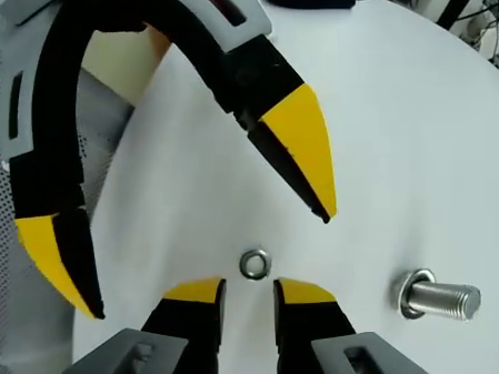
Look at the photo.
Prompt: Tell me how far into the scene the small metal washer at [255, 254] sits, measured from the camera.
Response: 137 mm

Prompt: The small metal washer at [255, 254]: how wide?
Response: 19 mm

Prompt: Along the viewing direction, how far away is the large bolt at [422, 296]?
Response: 94 mm

